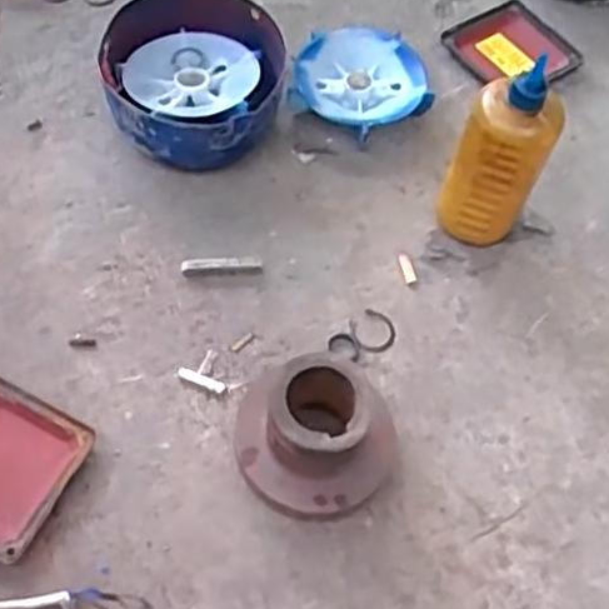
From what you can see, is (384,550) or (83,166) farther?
(83,166)

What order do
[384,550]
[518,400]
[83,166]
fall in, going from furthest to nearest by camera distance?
[83,166], [518,400], [384,550]

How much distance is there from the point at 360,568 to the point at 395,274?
0.257m

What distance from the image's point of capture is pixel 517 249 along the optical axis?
2.607 feet

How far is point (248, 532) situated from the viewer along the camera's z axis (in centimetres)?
64.5

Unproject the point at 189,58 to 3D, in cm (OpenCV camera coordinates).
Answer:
(-11.6, -25.0, 85.0)

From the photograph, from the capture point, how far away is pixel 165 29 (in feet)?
2.730

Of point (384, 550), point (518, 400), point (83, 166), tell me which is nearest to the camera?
point (384, 550)

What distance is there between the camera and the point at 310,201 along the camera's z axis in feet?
2.636

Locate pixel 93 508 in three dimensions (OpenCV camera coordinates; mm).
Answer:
(-159, 152, 648)

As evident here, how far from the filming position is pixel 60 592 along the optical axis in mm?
613

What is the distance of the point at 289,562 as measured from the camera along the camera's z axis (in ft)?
2.097

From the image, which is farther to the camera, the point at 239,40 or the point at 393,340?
the point at 239,40

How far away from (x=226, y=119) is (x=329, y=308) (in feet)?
0.621

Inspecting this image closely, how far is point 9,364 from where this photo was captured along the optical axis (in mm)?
698

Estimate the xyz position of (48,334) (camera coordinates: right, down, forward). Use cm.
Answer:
(-21.7, 2.5, 71.7)

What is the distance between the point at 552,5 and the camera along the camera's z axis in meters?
0.966

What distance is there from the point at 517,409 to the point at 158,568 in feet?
1.008

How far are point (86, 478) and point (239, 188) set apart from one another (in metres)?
0.305

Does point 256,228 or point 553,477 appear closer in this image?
point 553,477

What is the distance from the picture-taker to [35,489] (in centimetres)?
64.7

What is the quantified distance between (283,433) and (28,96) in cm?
47.5

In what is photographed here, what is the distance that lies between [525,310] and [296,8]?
0.422 m
